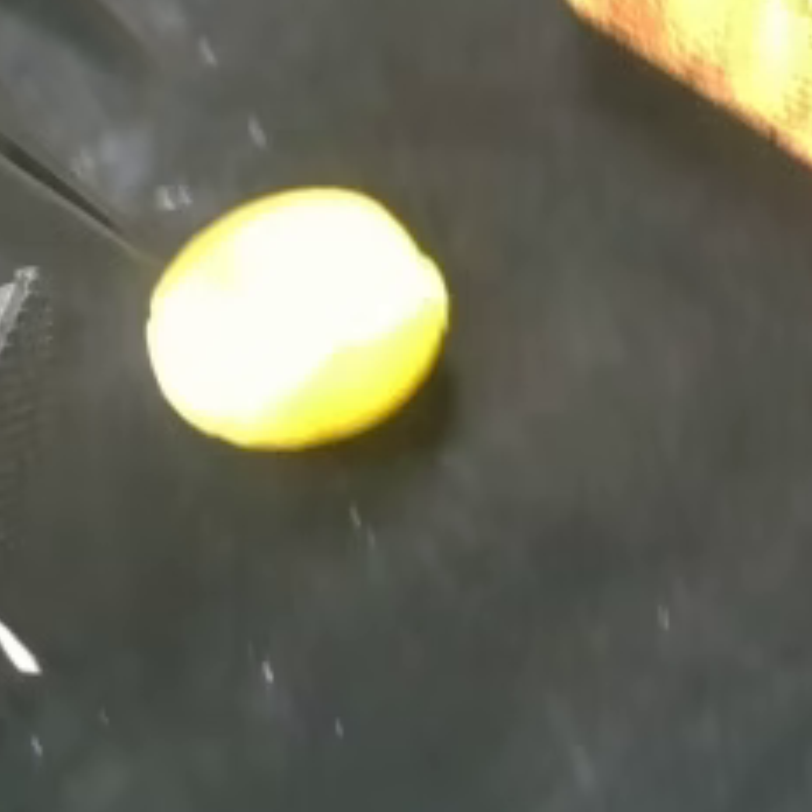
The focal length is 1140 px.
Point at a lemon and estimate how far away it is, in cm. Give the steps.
Position in the image: (299, 313)
Opposite edges: (156, 367), (438, 273)
Size in pixels = √((438 − 156)² + (367 − 273)²) = 297 px
Actual size ≈ 8.1 cm
Depth = focal length × actual size ÷ size in pixels = 1140 × 8.1 ÷ 297 = 31.1 cm
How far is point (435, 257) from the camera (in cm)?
35.6
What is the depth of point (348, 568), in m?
0.320
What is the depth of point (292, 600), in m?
0.318
